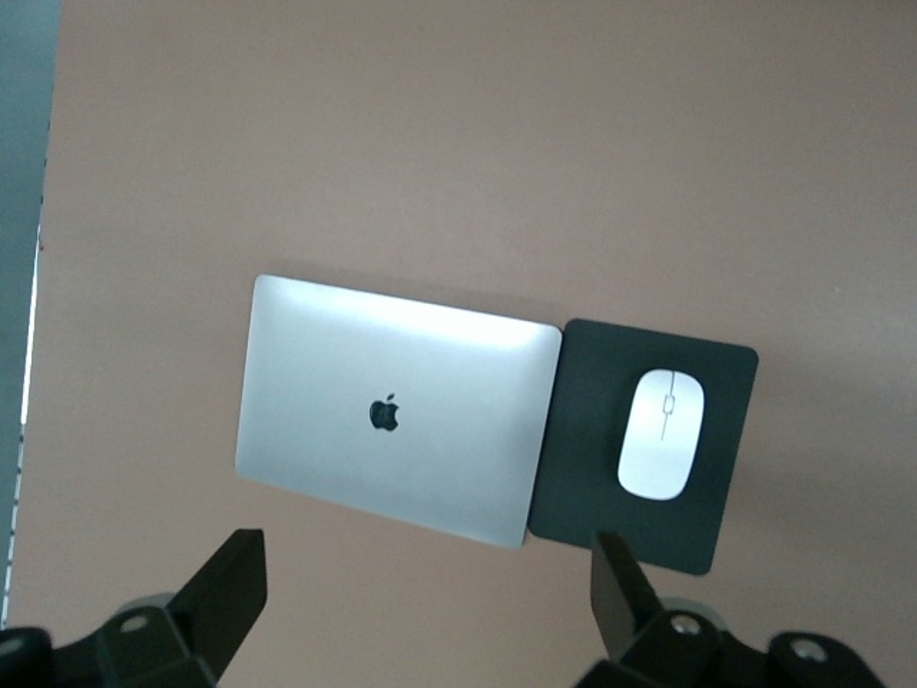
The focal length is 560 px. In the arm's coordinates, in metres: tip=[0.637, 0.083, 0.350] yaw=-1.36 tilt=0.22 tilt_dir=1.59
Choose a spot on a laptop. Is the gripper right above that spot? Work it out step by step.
Laptop: pixel (390, 407)
Where the gripper would land: (533, 400)
Gap right in the picture ≈ -0.136 m
Gap up in the picture ≈ -0.008 m
Picture right, in the arm's axes = (cos(yaw), sin(yaw)) = (cos(-1.36), sin(-1.36)) = (0.209, -0.978)
Picture up, in the arm's axes = (-sin(yaw), cos(yaw)) = (0.978, 0.209)
Move = gap right * picture right + gap up * picture up = -0.136 * (0.209, -0.978) + (-0.008) * (0.978, 0.209) = (-0.036, 0.131) m
Goal = tip + move = (0.637, 0.083) + (-0.036, 0.131) = (0.601, 0.214) m
Length of the move = sqrt((-0.036)^2 + 0.131^2) = 0.136 m
Lined up (within 0.02 m)? 0.136 >= 0.02, so no
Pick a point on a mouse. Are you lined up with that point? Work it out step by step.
Mouse: pixel (666, 409)
Where the gripper would land: (533, 400)
Gap right in the picture ≈ 0.113 m
Gap up in the picture ≈ -0.006 m
Picture right, in the arm's axes = (cos(yaw), sin(yaw)) = (cos(-1.36), sin(-1.36)) = (0.209, -0.978)
Picture up, in the arm's axes = (-sin(yaw), cos(yaw)) = (0.978, 0.209)
Move = gap right * picture right + gap up * picture up = 0.113 * (0.209, -0.978) + (-0.006) * (0.978, 0.209) = (0.018, -0.112) m
Goal = tip + move = (0.637, 0.083) + (0.018, -0.112) = (0.655, -0.029) m
Length of the move = sqrt(0.018^2 + (-0.112)^2) = 0.113 m
Lined up (within 0.02 m)? 0.113 >= 0.02, so no
